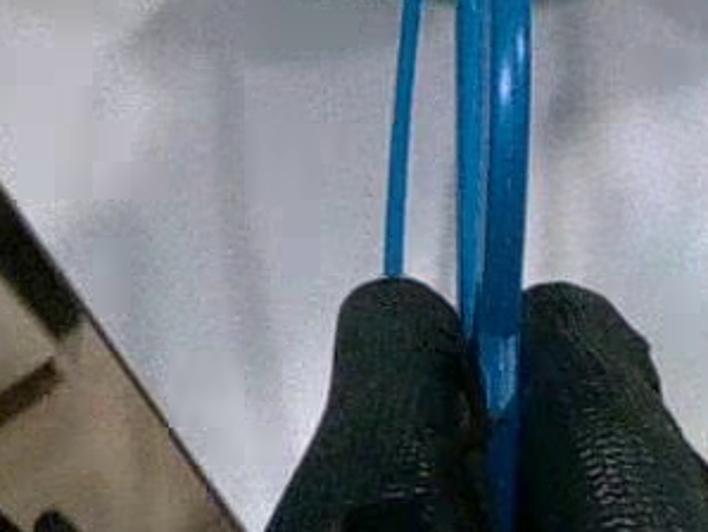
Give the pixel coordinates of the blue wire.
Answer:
(497, 143)

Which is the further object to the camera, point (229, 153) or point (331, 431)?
point (229, 153)

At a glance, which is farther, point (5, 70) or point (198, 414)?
point (5, 70)

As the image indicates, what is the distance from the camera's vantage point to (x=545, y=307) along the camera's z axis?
84 mm

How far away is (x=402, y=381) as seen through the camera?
0.075m

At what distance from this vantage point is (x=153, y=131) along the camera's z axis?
256 mm

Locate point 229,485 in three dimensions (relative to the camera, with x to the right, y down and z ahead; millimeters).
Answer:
(-23, 40, 179)

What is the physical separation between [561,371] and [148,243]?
6.49 inches

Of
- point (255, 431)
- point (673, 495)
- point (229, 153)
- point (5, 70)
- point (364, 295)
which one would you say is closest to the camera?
point (673, 495)

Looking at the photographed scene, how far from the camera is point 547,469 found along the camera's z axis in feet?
0.233

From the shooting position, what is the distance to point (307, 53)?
0.262 meters

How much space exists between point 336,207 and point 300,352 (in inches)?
1.56

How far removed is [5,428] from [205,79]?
99.6cm

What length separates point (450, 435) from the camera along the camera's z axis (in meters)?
0.071

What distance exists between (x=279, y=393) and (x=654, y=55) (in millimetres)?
119

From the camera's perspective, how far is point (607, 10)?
0.241 m

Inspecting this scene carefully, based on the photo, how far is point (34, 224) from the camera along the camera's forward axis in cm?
24.2

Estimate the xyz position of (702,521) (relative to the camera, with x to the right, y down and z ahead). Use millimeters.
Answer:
(23, 17, 63)
